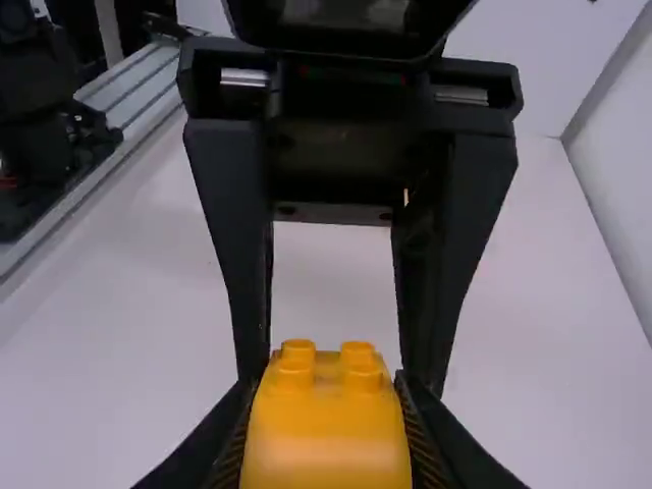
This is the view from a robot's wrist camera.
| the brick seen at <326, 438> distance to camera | 7.6 centimeters |
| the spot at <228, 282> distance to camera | 10.2 centimeters |
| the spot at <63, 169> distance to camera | 41.4 centimeters |
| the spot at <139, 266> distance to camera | 41.2 centimeters |
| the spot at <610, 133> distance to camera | 66.1 centimeters |
